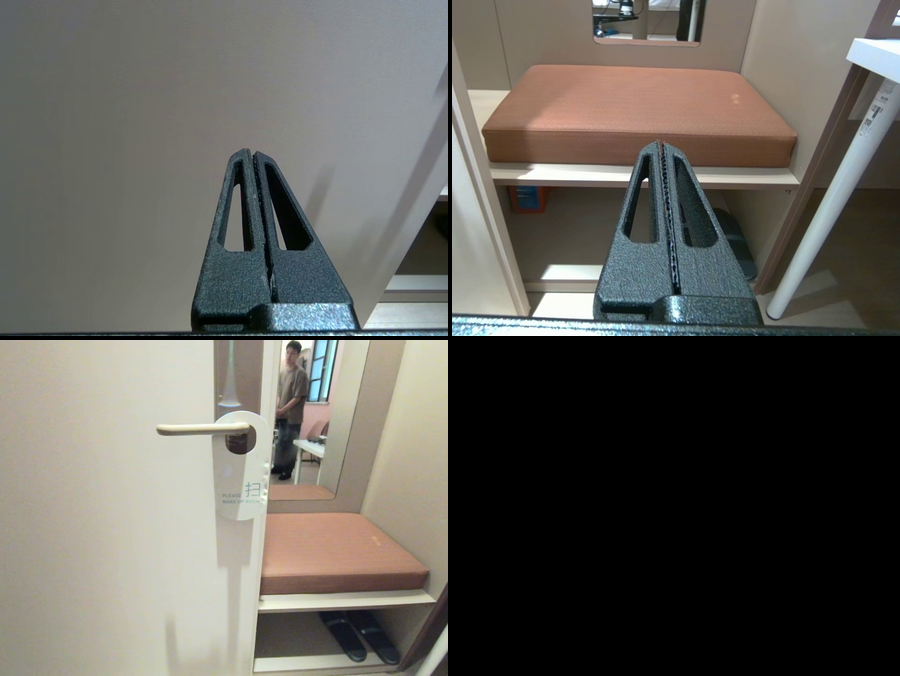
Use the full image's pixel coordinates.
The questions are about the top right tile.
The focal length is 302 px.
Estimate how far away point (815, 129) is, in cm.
60.6
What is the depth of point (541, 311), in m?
0.826
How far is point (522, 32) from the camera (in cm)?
93.0
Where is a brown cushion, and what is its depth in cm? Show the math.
Position in the image: (634, 107)
Opposite edges: (493, 112), (783, 119)
Apparent size = √((783 − 493)² + (119 − 112)²) = 290 px
Real size ≈ 67.1 cm
Depth = focal length × real size ÷ apparent size = 302 × 67.1 ÷ 290 = 69.9 cm
